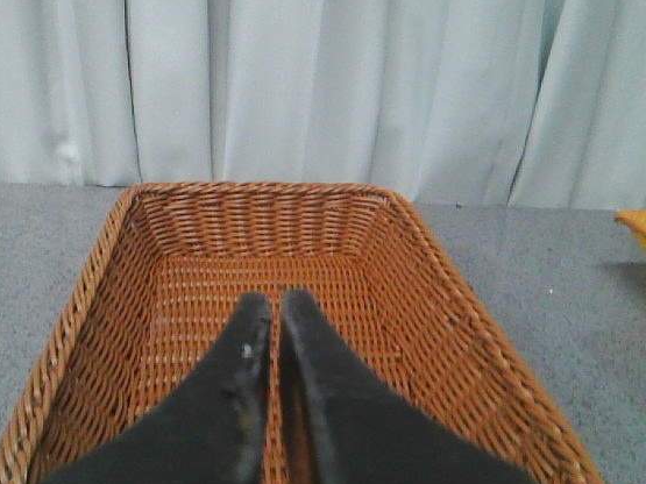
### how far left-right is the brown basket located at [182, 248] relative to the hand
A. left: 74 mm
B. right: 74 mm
A

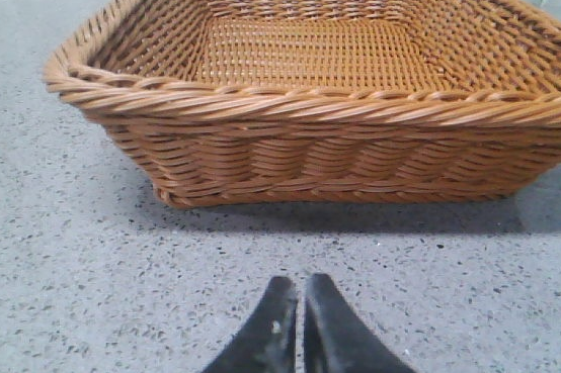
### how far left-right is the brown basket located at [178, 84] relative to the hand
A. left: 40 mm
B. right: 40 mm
A

